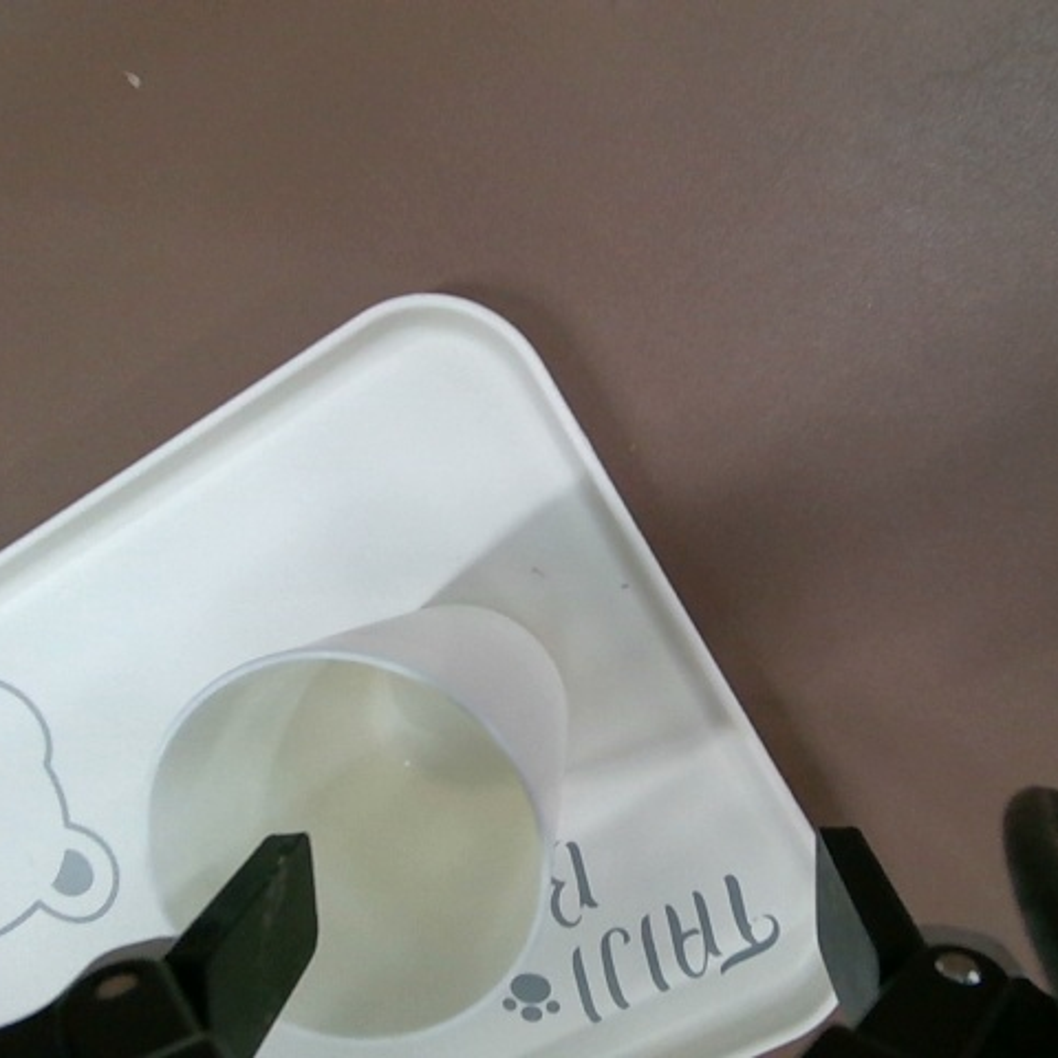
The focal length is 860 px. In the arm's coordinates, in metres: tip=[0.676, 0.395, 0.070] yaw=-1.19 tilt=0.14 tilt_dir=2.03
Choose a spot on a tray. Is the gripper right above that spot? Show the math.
Tray: at (349, 488)
Going straight down, the gripper lands at: (564, 843)
Error right in the image ≈ -0.070 m
Error up in the image ≈ 0.064 m
Image right, in the arm's axes = (cos(yaw), sin(yaw)) = (cos(-1.19), sin(-1.19)) = (0.372, -0.928)
Image up, in the arm's axes = (-sin(yaw), cos(yaw)) = (0.928, 0.372)
Move = error right · image right + error up · image up = -0.070 · (0.372, -0.928) + 0.064 · (0.928, 0.372) = (0.033, 0.089) m
New position = tip + move = (0.676, 0.395) + (0.033, 0.089) = (0.709, 0.484) m
Length of the move = √(0.033² + 0.089²) = 0.095 m
Lined up (within 0.02 m)? 0.095 ≥ 0.02, so no
